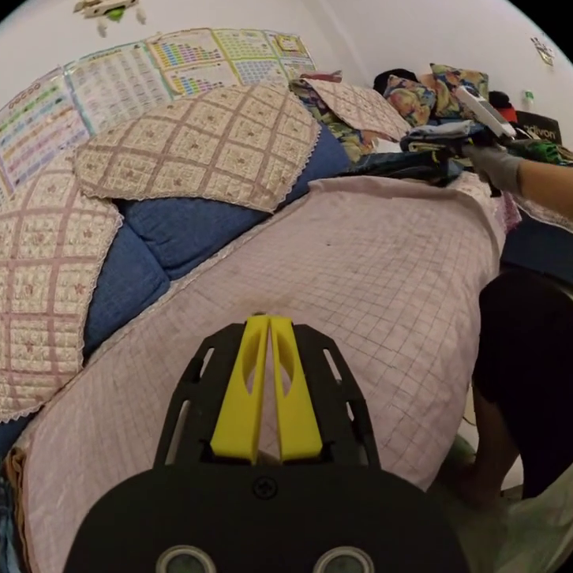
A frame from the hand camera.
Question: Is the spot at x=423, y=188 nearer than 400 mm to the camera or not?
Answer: Nope

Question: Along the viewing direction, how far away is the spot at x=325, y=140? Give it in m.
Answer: Approximately 1.522 m.

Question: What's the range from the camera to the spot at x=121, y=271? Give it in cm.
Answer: 88.0 cm.

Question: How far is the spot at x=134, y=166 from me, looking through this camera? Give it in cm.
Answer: The depth is 92.9 cm.

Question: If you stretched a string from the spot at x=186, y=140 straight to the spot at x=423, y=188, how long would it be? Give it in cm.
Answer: ~122.1 cm

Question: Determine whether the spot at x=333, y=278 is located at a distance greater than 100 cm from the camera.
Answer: Nope

